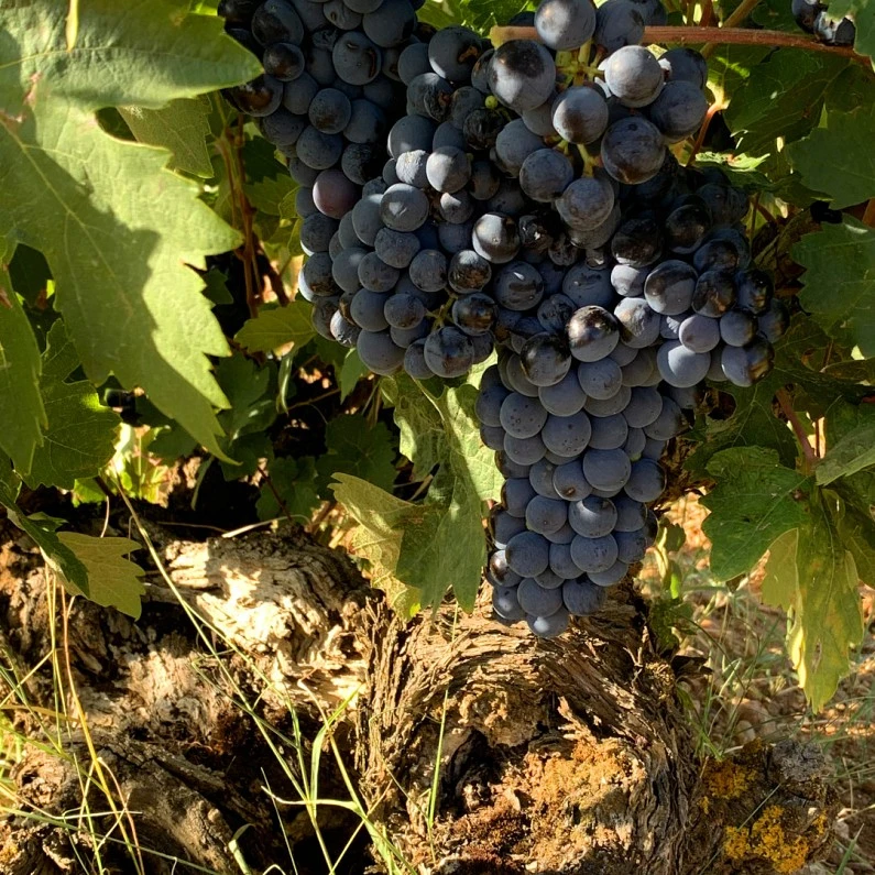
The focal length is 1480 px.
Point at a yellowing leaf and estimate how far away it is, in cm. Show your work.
Pixel: (108, 570)
Opposite edges: (74, 532), (141, 610)
Size in the image = sqrt((141 - 74)**2 + (610 - 532)**2) = 103 px
True size ~ 3.6 cm
Depth = focal length * true size / size in the image = 1480 * 3.6 / 103 = 51.7 cm
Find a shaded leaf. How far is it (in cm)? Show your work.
Pixel: (70, 420)
Opposite edges: (59, 319), (73, 487)
Size in the image = sqrt((73 - 59)**2 + (487 - 319)**2) = 169 px
True size ~ 5.6 cm
Depth = focal length * true size / size in the image = 1480 * 5.6 / 169 = 49.0 cm
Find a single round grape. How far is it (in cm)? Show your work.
Pixel: (522, 74)
Opposite edges: (518, 40), (524, 111)
Size in the image = sqrt((524 - 518)**2 + (111 - 40)**2) = 71 px
True size ~ 1.6 cm
Depth = focal length * true size / size in the image = 1480 * 1.6 / 71 = 33.4 cm
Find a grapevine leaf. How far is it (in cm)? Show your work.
Pixel: (816, 600)
Opposite edges: (813, 490), (824, 703)
Size in the image = sqrt((824 - 813)**2 + (703 - 490)**2) = 213 px
True size ~ 6.2 cm
Depth = focal length * true size / size in the image = 1480 * 6.2 / 213 = 43.1 cm
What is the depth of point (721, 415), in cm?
44.2
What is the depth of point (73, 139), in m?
0.35
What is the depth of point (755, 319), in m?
0.36
